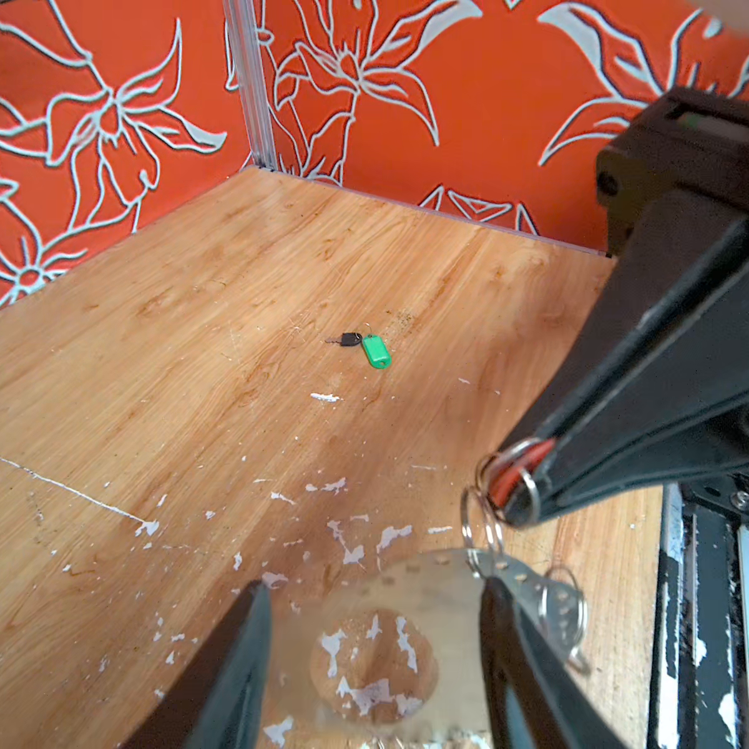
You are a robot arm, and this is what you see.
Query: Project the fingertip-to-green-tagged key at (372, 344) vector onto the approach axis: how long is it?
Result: Around 35.5 centimetres forward.
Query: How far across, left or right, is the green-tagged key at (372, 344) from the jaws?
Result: Roughly 0.4 centimetres right for the green-tagged key at (372, 344).
